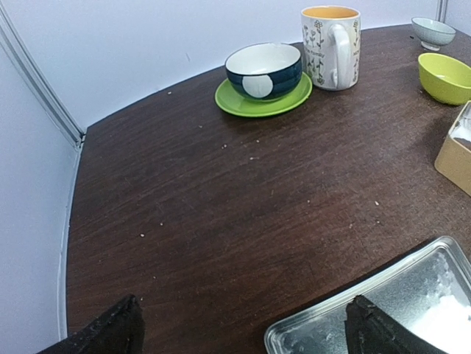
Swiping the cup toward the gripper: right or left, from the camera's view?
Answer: Left.
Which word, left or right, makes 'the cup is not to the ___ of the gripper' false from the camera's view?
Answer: Right.
